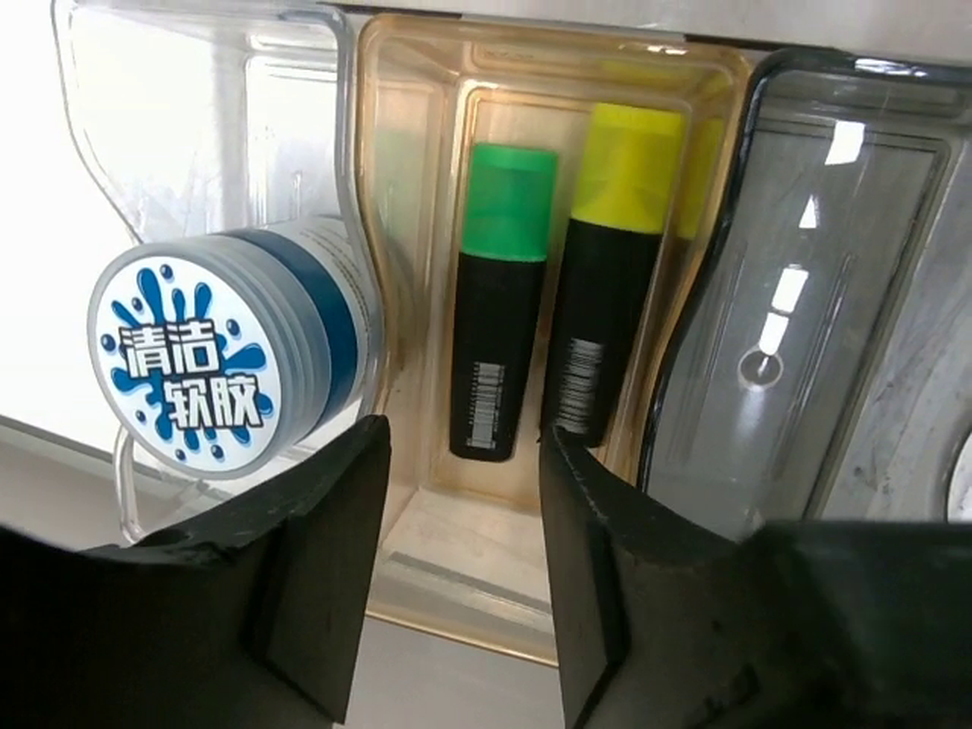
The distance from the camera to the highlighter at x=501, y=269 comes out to 182 mm.
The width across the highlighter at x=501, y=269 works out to 26 mm.
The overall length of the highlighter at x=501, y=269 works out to 103 mm.
